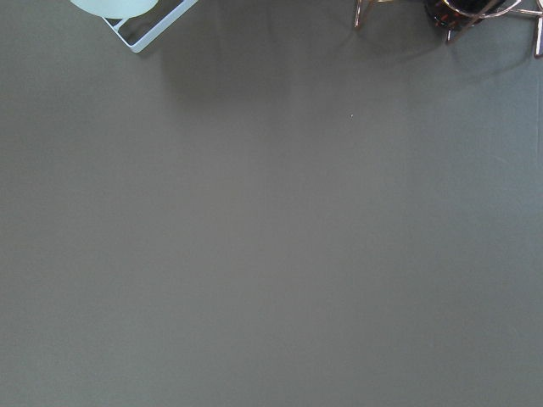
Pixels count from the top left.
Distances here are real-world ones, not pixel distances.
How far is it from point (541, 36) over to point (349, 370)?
~37.6 centimeters
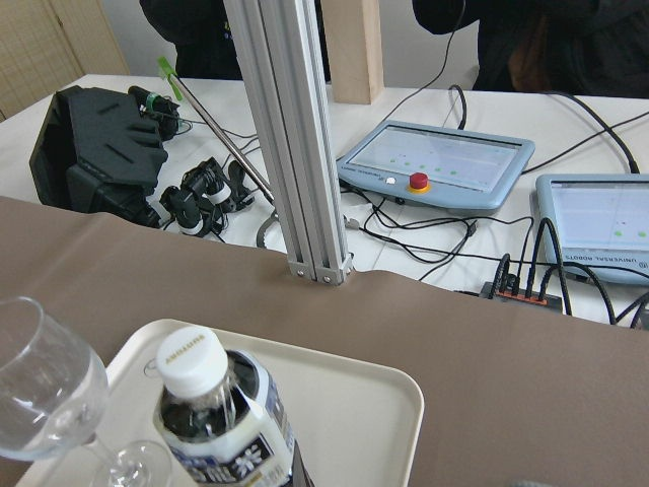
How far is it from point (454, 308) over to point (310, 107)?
~24.5 centimeters
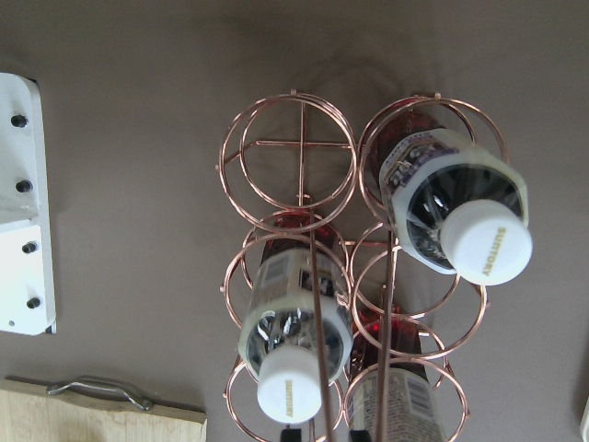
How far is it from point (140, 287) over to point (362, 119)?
~27.0 centimeters
